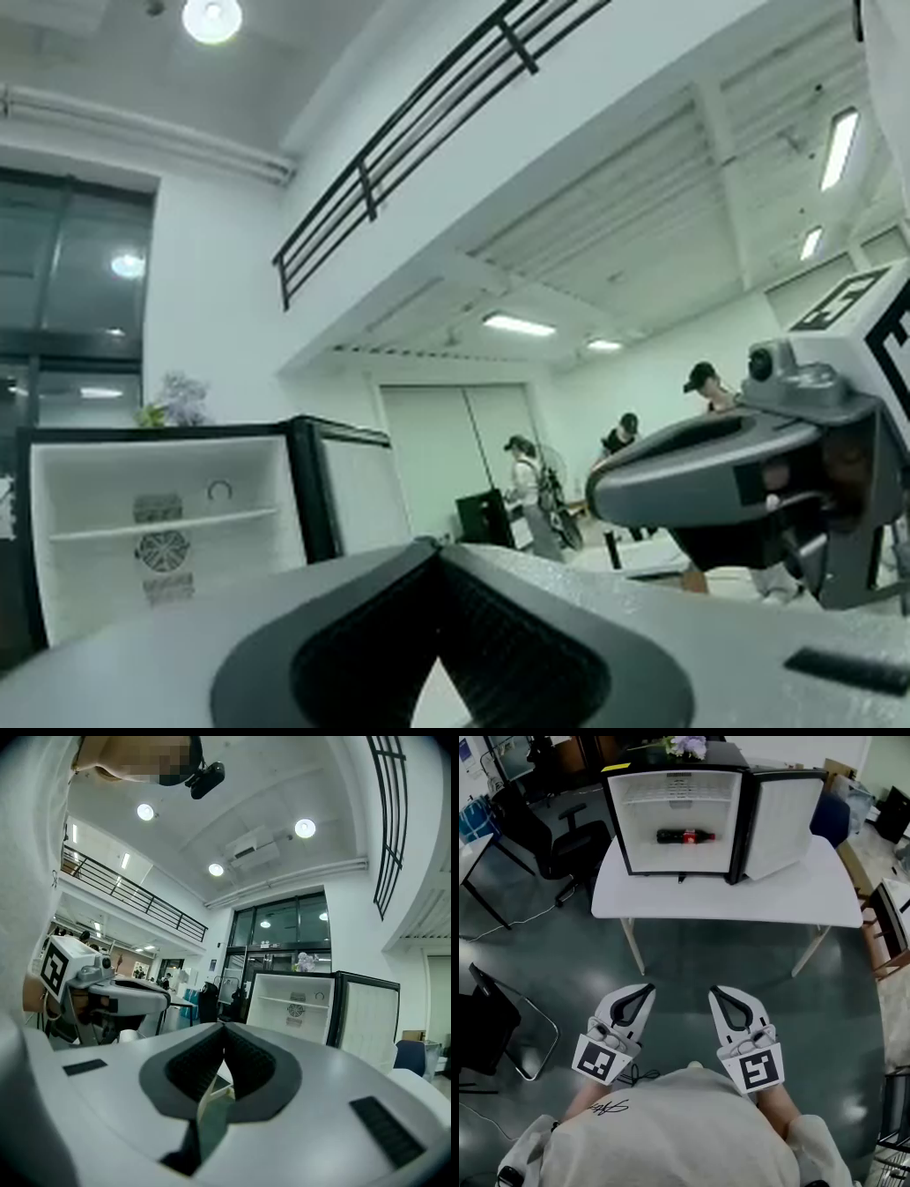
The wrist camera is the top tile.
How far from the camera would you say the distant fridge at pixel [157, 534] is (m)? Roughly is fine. 0.57 meters
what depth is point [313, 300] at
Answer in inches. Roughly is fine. 132 inches
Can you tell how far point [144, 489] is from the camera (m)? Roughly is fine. 0.59 meters
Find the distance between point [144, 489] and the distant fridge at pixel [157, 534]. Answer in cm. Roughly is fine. 9 centimeters
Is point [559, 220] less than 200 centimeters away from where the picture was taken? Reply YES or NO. NO
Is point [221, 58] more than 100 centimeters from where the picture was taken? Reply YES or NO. YES
